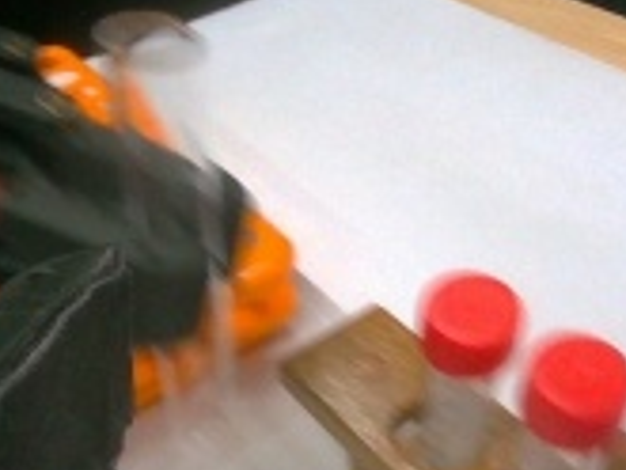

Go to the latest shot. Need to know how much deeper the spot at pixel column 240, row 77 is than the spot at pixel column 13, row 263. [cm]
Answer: 38.4 cm
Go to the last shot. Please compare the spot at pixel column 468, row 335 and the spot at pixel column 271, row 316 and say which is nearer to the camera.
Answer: the spot at pixel column 468, row 335
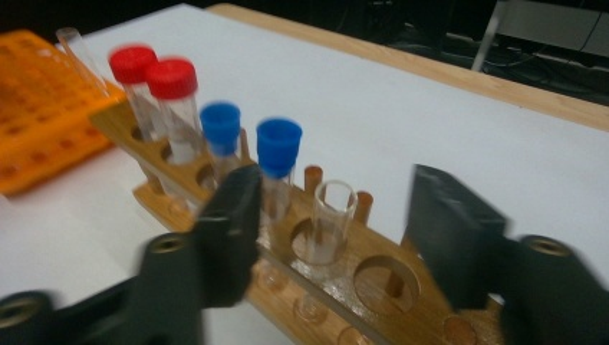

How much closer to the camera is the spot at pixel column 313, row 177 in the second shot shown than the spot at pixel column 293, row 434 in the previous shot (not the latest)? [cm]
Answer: 14.1 cm
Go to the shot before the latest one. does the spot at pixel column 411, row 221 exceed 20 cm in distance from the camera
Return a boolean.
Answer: true
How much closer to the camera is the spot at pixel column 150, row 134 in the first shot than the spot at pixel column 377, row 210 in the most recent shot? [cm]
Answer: 10.2 cm
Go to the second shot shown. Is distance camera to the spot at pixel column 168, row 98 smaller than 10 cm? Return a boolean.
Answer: false
